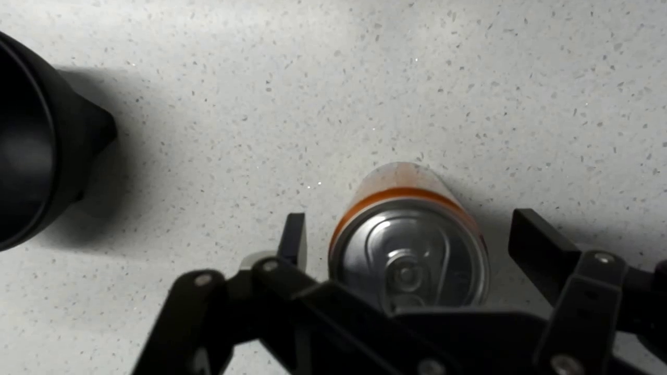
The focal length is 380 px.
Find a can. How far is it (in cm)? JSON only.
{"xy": [408, 257], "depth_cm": 14.0}
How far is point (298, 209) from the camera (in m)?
0.245
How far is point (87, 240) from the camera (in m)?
0.266
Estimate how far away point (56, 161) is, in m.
0.187
